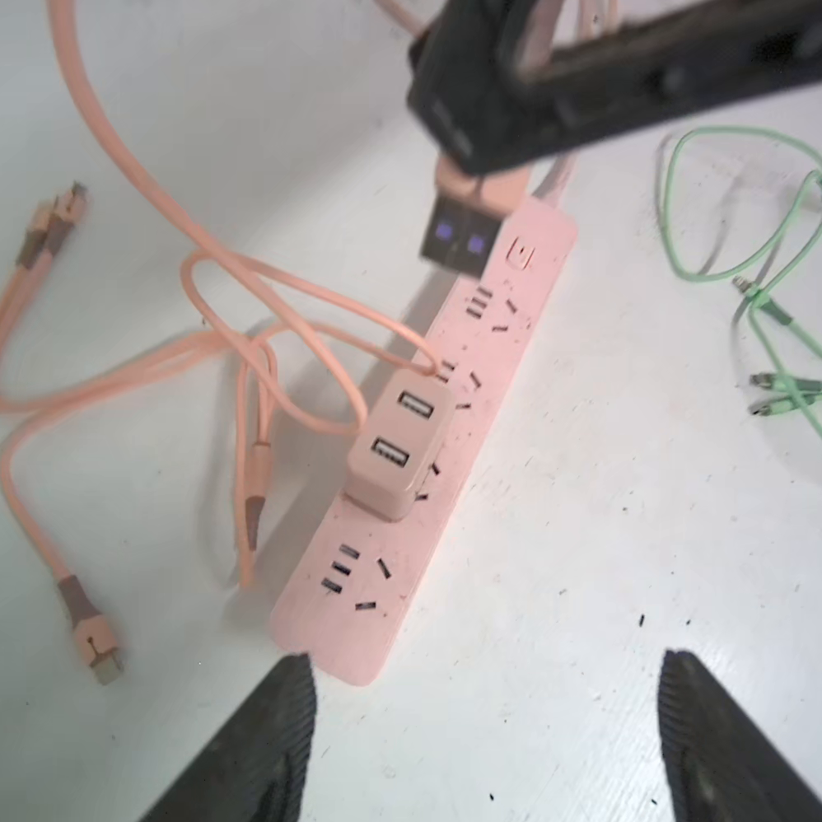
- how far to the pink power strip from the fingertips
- Estimated at 12.5 cm.
